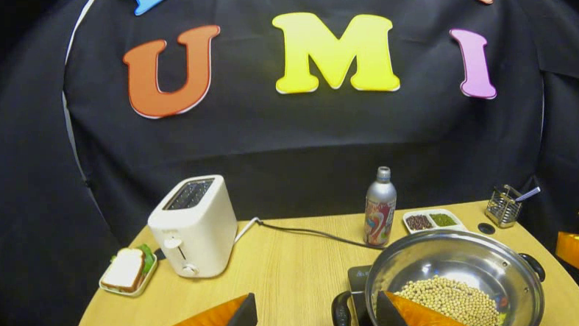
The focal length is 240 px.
camera-to-bottle at [379, 207] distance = 0.378m
depth to pixel [440, 39] = 0.487m
the bottle at [379, 207] to pixel [190, 129] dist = 0.501m
camera-to-white toaster at [191, 225] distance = 0.334m
pixel [158, 318] compared to pixel [441, 224], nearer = pixel [158, 318]
farthest of pixel [309, 294] and pixel [190, 129] = pixel [190, 129]
depth at pixel [344, 115] = 0.570m
range to pixel [274, 293] = 0.329m
